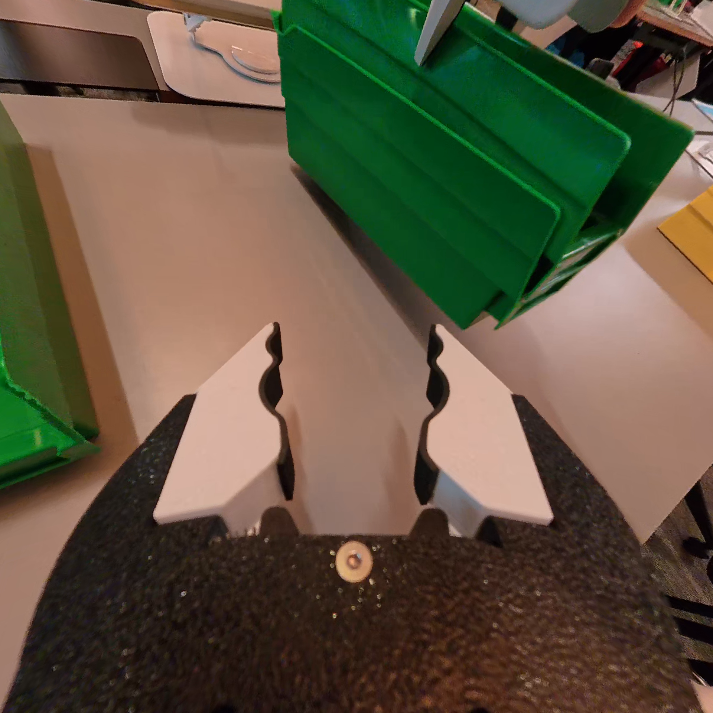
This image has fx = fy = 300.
How far from the camera would you say the spot at (136, 492) is? Use a full sentence. -> Judging by eye, the spot at (136, 492) is 6.4 centimeters from the camera.
Report the depth value at the beige table located at (193, 231). Use a full sentence. -> The distance from the camera to the beige table located at (193, 231) is 26.2 centimeters.
Would you say the spot at (300, 453) is behind the spot at (658, 467), depth-wise, from the camera's view? Reply YES or NO. -> NO.
